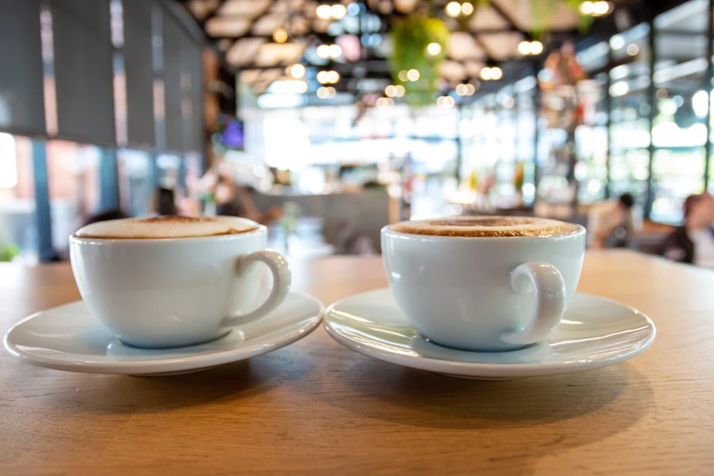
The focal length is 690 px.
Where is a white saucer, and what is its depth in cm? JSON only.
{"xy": [561, 354], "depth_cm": 31.6}
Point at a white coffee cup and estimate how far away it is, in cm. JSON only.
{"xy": [176, 285], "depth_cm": 32.8}
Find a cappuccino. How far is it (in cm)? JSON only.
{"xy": [486, 227], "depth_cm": 33.1}
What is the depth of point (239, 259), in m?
0.343
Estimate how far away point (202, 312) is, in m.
0.339
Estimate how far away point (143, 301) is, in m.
0.329
